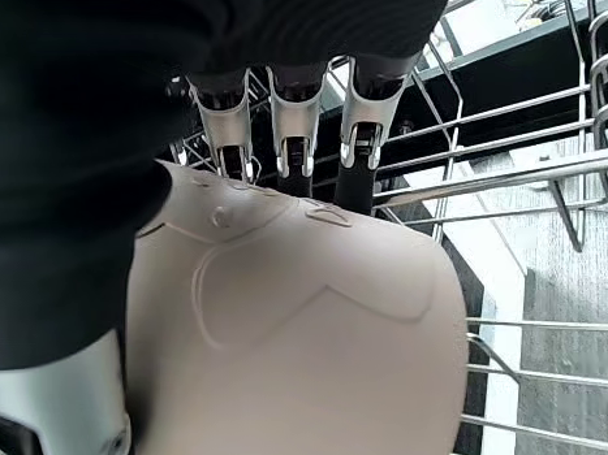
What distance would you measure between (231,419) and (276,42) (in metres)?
0.082

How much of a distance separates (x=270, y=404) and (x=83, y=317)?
0.172 feet

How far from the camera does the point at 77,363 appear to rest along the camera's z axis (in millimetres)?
59

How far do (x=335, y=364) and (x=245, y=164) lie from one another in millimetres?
91

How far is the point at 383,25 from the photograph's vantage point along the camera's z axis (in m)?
0.083

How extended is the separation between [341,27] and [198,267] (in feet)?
0.194

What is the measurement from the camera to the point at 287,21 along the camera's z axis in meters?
0.075

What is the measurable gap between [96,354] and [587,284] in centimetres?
69.5

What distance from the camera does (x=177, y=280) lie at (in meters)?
0.091

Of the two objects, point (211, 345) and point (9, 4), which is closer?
point (9, 4)

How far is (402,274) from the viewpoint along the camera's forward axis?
0.114 metres

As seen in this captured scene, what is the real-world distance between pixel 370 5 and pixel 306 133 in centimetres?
8.0

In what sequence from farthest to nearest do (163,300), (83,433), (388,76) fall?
1. (388,76)
2. (163,300)
3. (83,433)

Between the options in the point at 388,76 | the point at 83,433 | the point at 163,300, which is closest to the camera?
the point at 83,433

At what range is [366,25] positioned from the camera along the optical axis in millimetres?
82

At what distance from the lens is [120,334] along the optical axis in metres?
0.066

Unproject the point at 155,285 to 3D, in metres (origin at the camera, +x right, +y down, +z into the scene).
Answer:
(-0.033, 0.013, 0.089)

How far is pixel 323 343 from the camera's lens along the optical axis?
9.8 centimetres

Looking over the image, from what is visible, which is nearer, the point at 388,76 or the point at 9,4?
the point at 9,4

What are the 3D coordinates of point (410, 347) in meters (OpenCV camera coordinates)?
(0.026, 0.030, 0.105)

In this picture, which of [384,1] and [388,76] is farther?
[388,76]

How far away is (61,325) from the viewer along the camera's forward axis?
5.4 centimetres

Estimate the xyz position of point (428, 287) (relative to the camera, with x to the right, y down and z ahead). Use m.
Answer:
(0.033, 0.016, 0.114)
